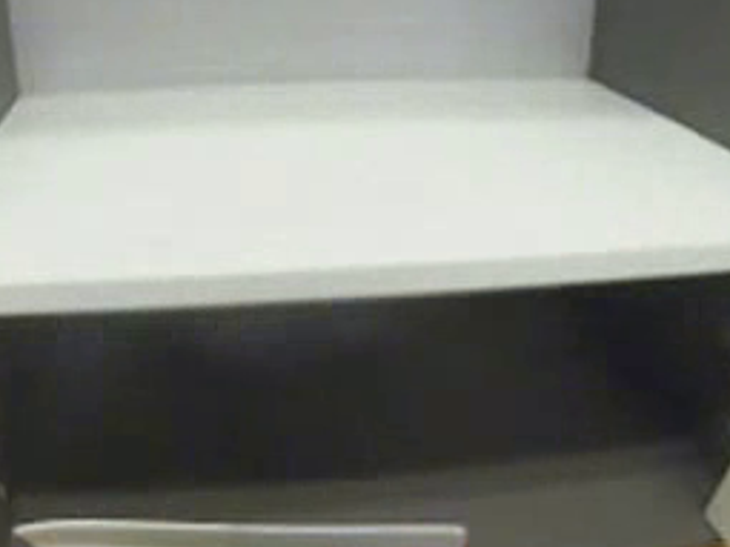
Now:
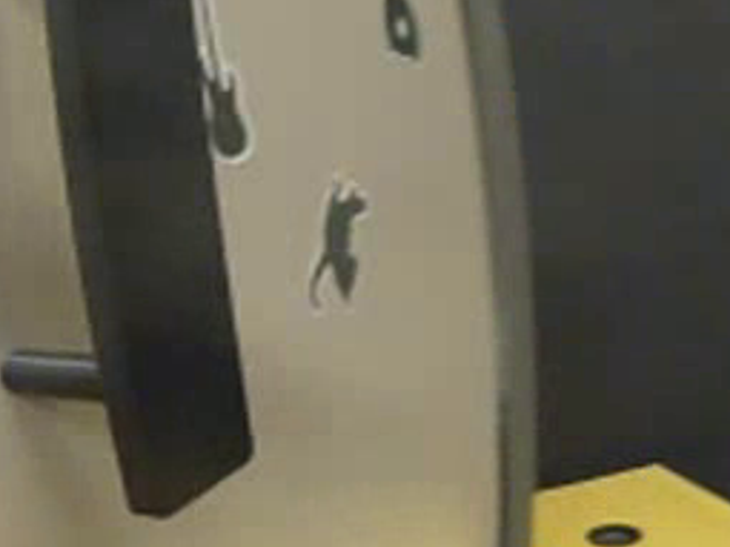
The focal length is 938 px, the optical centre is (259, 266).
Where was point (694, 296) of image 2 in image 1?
out of view
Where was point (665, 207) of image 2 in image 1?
out of view
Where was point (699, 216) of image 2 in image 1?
out of view
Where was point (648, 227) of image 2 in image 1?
out of view
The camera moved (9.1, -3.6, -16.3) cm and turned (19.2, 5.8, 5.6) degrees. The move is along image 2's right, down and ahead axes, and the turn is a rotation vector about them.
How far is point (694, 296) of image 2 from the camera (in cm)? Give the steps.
Match in image 1: out of view, so can't triangulate
Depth ≈ 104.8 cm
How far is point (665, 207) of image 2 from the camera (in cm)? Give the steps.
Match in image 1: out of view, so can't triangulate
Depth ≈ 103.3 cm
